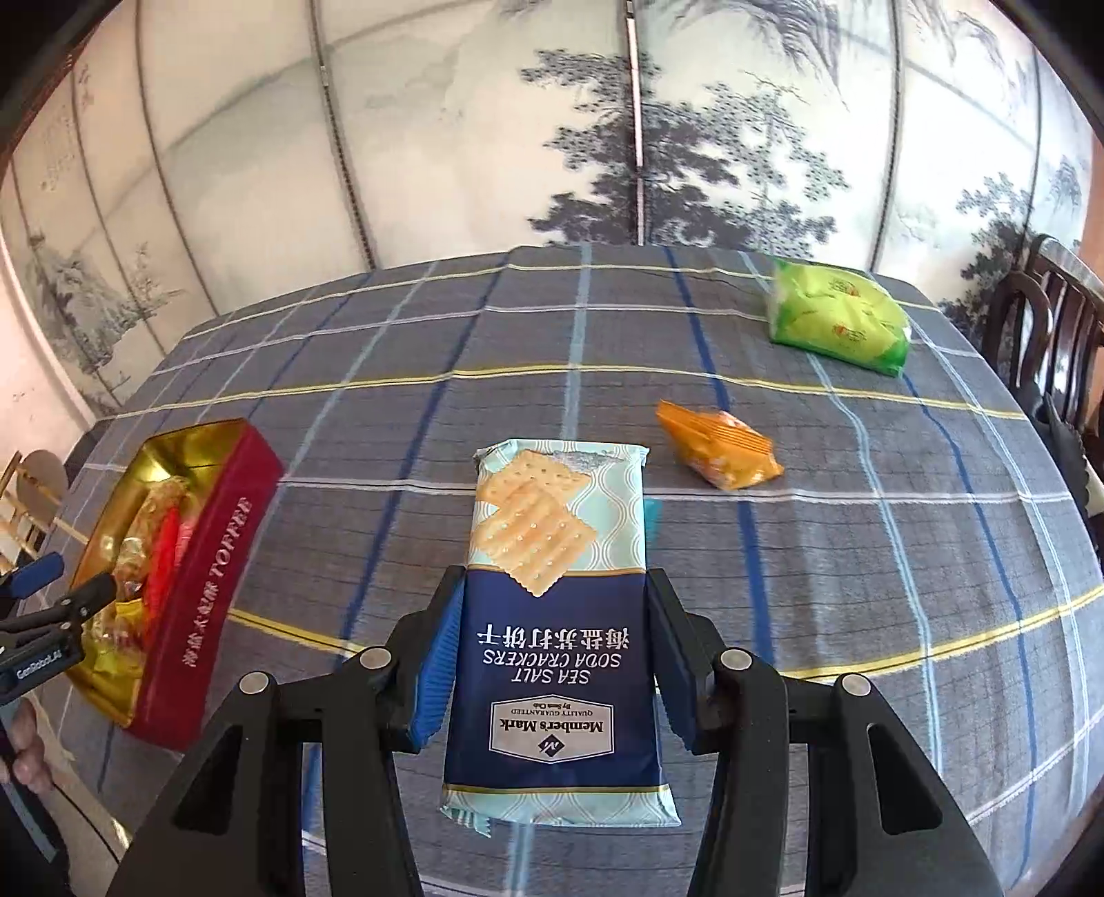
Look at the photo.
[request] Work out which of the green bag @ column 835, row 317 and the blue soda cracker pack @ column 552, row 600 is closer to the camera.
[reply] The blue soda cracker pack
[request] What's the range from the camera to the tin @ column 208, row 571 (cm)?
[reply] About 19.1 cm
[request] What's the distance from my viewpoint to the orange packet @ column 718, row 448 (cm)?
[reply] About 21.6 cm
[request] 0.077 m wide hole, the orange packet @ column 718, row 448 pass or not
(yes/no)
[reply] Yes
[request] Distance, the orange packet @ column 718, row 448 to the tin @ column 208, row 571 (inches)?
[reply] About 12.2 in
